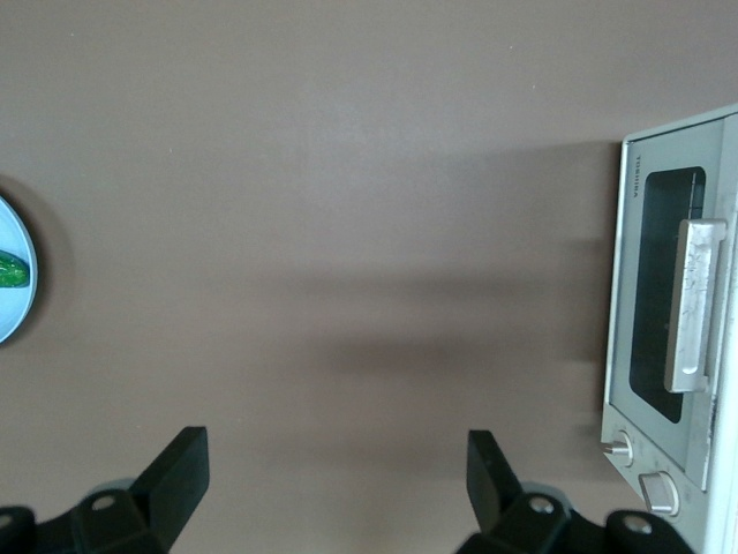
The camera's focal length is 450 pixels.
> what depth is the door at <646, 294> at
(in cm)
43.6 cm, roughly.
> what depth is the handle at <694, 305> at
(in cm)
33.0 cm, roughly.
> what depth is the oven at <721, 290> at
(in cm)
32.2 cm, roughly.
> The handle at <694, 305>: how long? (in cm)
About 13.6 cm, I think.
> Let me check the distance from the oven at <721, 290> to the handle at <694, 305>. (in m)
About 0.020 m.
